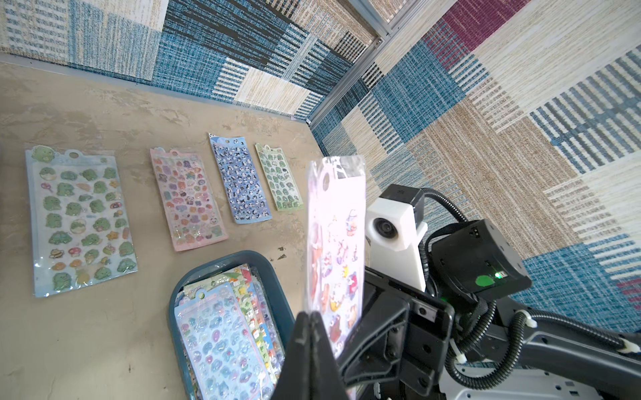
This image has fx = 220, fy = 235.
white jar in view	no
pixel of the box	column 277, row 287
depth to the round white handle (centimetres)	not found
